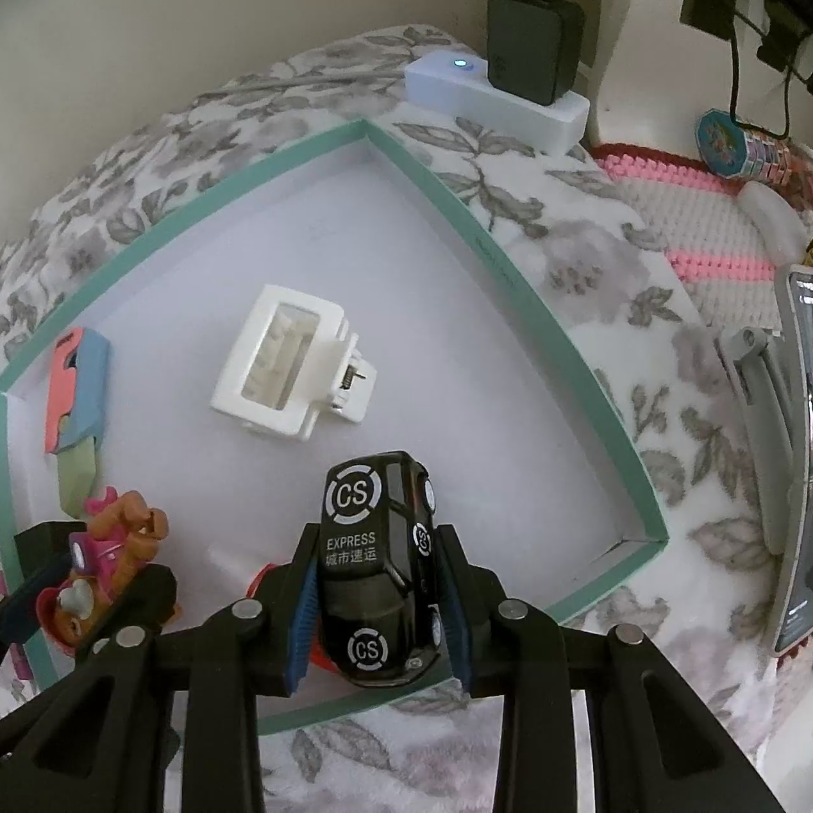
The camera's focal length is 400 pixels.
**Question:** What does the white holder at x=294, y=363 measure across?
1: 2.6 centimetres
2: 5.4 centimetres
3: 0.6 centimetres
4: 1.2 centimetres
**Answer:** 2: 5.4 centimetres

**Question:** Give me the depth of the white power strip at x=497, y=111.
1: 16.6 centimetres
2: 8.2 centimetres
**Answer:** 1: 16.6 centimetres

